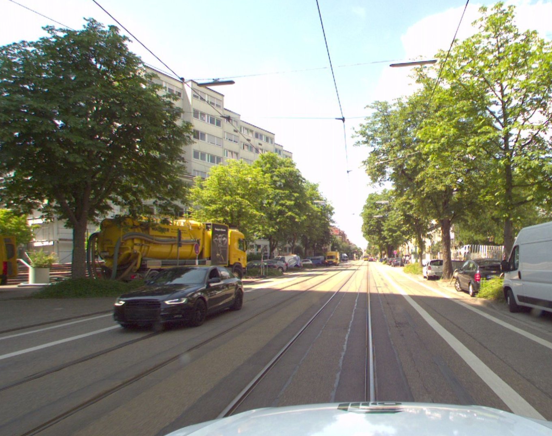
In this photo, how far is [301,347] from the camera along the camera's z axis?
261 inches

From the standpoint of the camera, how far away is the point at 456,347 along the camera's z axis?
6.09 metres

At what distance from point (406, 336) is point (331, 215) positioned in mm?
70062

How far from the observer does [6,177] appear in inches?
778

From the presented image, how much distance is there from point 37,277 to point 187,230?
8435mm

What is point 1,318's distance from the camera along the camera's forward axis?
12462mm

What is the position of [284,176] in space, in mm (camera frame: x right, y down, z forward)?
(1586, -5096, 51400)

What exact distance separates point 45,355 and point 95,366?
152 cm

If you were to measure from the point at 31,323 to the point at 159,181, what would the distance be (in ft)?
33.6

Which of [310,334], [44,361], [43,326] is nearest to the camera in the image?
[44,361]

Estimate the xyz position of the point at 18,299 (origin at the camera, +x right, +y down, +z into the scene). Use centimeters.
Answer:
(-931, 311, 1711)

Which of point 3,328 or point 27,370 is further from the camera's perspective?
point 3,328

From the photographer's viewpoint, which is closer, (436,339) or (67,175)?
(436,339)

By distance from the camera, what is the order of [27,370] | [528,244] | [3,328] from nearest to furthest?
[27,370], [528,244], [3,328]

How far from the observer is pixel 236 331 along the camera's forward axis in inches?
336

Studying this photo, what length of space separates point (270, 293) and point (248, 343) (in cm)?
1108

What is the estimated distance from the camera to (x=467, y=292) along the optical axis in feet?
53.6

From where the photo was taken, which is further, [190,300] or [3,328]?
[3,328]

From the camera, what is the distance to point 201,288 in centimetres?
1033

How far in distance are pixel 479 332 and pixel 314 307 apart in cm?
585

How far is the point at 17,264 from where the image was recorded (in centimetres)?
2225

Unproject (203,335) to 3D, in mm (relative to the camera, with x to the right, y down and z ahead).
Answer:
(-1385, 2391, 8423)

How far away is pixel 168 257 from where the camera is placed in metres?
22.8
